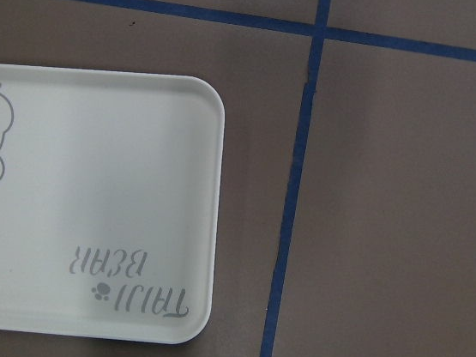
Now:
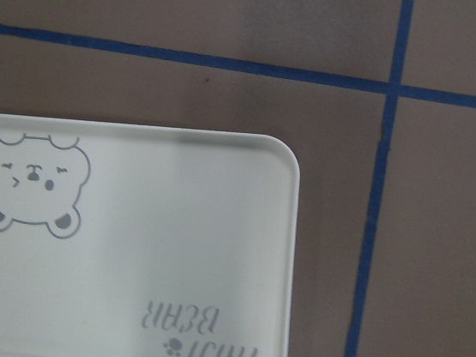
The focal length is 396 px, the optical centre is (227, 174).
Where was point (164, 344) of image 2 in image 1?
[92, 289]
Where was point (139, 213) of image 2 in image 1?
[65, 158]
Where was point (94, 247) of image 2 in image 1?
[20, 194]
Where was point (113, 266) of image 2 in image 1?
[39, 213]
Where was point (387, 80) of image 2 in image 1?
[313, 22]
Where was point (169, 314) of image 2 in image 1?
[97, 259]
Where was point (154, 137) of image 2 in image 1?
[79, 81]
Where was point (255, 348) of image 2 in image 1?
[183, 289]
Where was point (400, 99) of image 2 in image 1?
[325, 41]
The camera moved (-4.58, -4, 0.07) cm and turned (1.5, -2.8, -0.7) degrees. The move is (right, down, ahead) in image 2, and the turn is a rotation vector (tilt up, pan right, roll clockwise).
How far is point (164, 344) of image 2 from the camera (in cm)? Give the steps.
Match in image 1: (92, 289)
Lens distortion: small
Without the rotation = (92, 289) rotated by (-1.5, 2.8, 0.7) degrees = (111, 297)
Shift in x = 111 - 164 = -53 px
Pixels from centre = 111 - 227 = -116 px
Depth = (focal length × move right - pixels from centre × move ahead) / shift = (396 × (-4.58) - (-116) × 0.07) / (-53) = (-1813.68 - (-8.12)) / (-53) = -1805.56 / (-53) = 34.1 cm
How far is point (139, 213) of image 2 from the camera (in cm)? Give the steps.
Match in image 1: (65, 158)
Lens distortion: small
Without the rotation = (65, 158) rotated by (-1.5, 2.8, 0.7) degrees = (87, 167)
Shift in x = 87 - 139 = -52 px
Pixels from centre = 87 - 227 = -140 px
Depth = (focal length × move right - pixels from centre × move ahead) / shift = (396 × (-4.58) - (-140) × 0.07) / (-52) = (-1813.68 - (-9.8)) / (-52) = -1803.88 / (-52) = 34.7 cm
